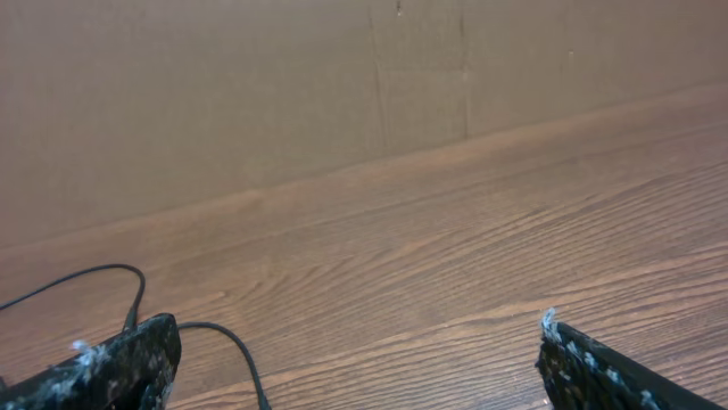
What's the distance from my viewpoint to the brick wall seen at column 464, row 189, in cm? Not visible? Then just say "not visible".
not visible
